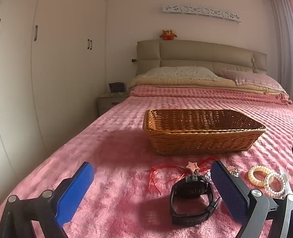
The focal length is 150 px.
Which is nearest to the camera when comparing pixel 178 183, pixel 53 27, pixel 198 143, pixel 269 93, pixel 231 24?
pixel 178 183

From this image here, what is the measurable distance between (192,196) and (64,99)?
4.288 feet

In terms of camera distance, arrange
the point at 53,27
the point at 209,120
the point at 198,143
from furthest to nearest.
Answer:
1. the point at 53,27
2. the point at 209,120
3. the point at 198,143

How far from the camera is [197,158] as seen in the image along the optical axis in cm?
27.8

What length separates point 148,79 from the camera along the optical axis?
1.25 meters

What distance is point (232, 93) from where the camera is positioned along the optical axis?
1.09 m

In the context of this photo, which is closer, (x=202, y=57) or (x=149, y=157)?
(x=149, y=157)

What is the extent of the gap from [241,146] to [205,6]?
2200mm

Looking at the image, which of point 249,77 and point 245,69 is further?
point 245,69

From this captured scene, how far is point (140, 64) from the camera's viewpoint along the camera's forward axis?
1.80 meters

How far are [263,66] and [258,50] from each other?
305 mm

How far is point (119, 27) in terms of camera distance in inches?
71.21

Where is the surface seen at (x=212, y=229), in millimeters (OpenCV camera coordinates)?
(78, 132, 124)

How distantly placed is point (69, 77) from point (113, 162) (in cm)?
125.5

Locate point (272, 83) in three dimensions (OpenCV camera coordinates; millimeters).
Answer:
(1373, -407, 1118)

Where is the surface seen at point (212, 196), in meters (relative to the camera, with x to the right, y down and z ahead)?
(0.085, 0.102, 0.158)

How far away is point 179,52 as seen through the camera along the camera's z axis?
5.484ft

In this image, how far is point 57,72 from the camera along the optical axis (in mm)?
1032

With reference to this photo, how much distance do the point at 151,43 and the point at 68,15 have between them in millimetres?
1094

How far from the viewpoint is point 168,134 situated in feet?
0.83

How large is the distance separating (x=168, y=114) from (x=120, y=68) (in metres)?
1.77

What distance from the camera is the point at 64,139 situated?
1172mm

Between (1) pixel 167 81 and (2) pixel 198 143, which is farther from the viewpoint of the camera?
(1) pixel 167 81
